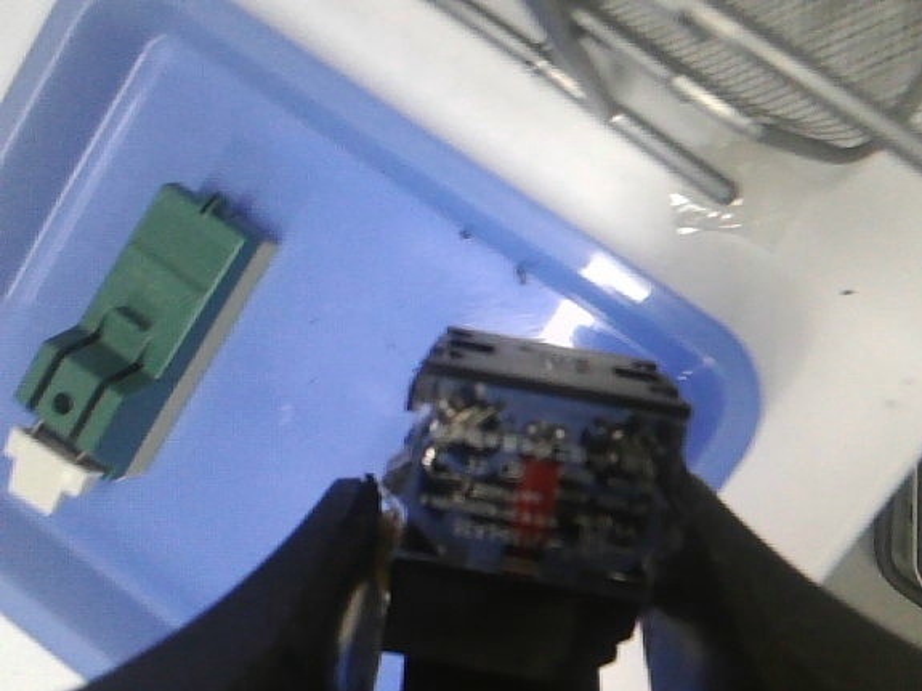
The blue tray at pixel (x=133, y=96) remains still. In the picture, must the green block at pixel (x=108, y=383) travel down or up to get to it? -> up
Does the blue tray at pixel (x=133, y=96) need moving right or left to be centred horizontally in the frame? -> right
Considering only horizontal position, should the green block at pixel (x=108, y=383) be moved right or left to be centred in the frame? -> right
